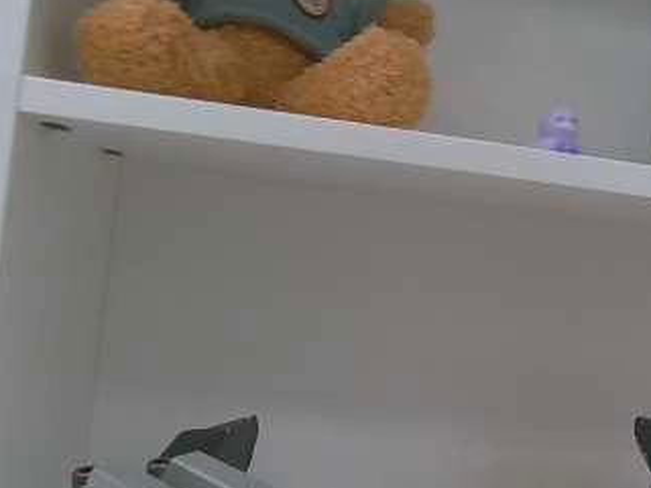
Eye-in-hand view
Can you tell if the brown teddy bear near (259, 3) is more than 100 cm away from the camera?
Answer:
Nope.
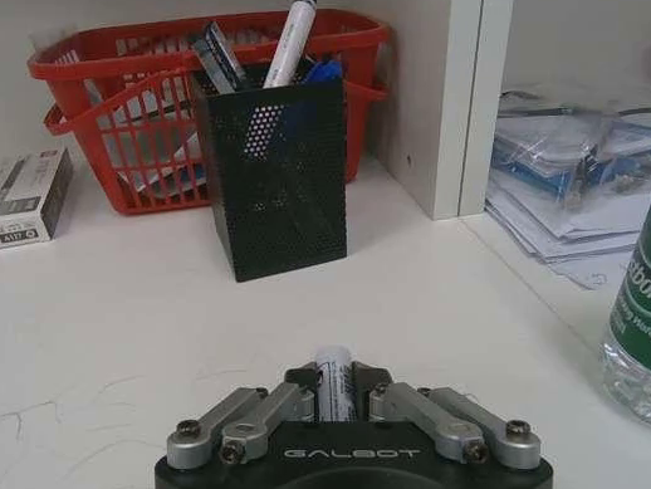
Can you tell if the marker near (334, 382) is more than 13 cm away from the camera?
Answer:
Yep.
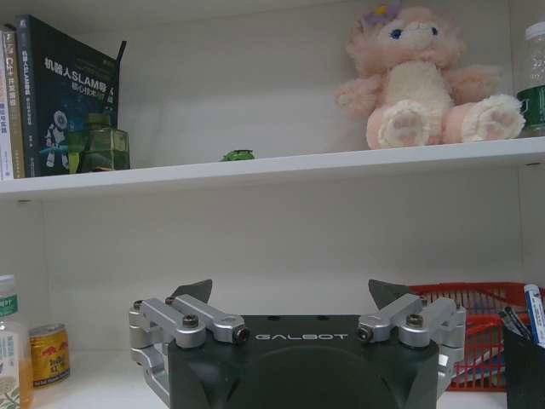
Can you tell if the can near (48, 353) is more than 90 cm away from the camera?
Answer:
Nope.
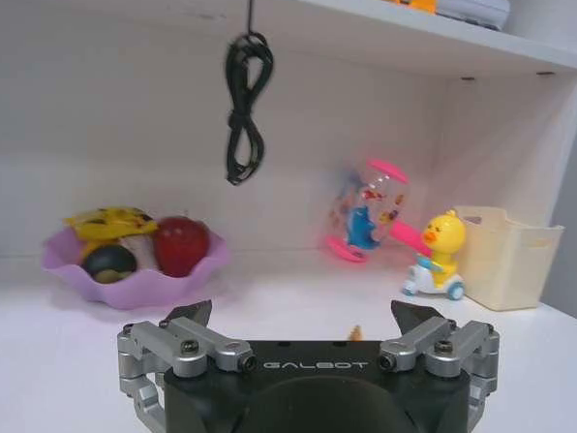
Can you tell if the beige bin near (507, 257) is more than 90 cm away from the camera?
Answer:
Nope.
